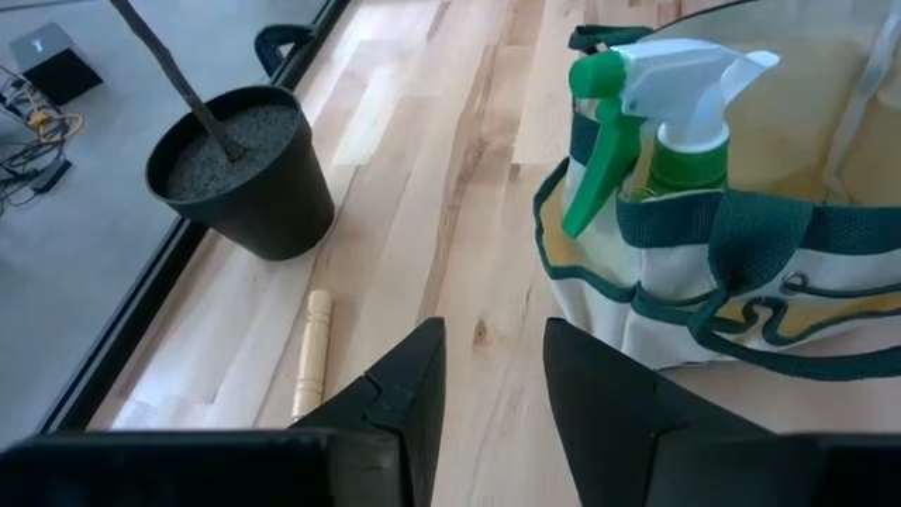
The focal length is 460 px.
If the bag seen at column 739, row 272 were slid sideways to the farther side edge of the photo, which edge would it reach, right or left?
left
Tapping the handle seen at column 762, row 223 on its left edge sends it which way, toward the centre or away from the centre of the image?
away from the centre
